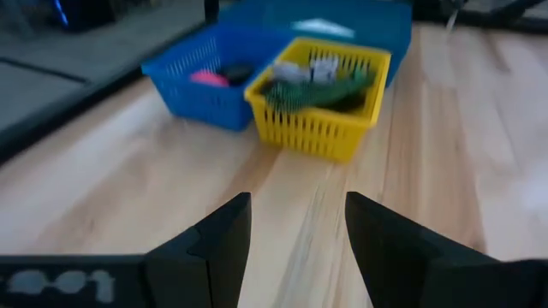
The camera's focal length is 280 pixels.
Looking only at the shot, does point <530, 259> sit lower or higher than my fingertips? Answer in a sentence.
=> In the shot, point <530, 259> appears lower than the fingertips.
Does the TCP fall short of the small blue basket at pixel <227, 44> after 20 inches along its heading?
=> No
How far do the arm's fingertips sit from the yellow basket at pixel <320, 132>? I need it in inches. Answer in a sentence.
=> The yellow basket at pixel <320, 132> lies roughly 5.6 inches from the fingertips.
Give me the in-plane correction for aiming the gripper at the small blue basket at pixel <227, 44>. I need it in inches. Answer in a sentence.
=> The alignment correction needed for the small blue basket at pixel <227, 44> in the tool frame is 3.1 inches left and 2.8 inches up.
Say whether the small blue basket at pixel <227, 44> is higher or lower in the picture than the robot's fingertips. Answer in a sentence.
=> In the picture, the small blue basket at pixel <227, 44> appears higher than the robot's fingertips.
